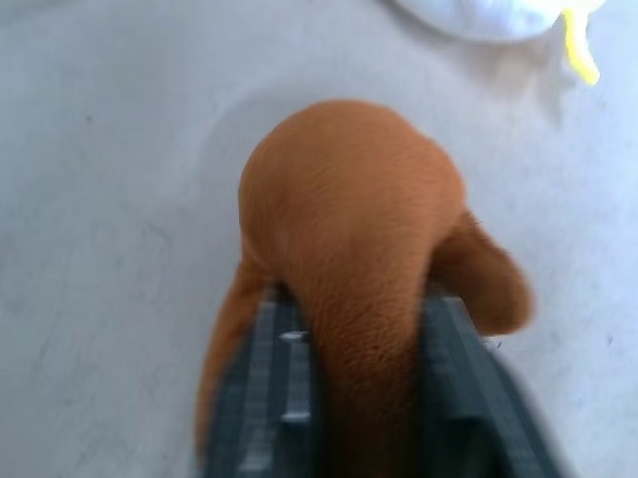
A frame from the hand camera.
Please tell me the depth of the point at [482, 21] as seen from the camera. 0.155 m
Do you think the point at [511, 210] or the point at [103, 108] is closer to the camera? The point at [103, 108]
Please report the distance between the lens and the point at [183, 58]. 0.134 m
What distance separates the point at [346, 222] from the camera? 0.073 m
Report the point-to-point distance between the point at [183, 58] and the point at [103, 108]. 0.029 m
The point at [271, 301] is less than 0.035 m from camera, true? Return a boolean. False
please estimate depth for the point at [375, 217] 0.073 m
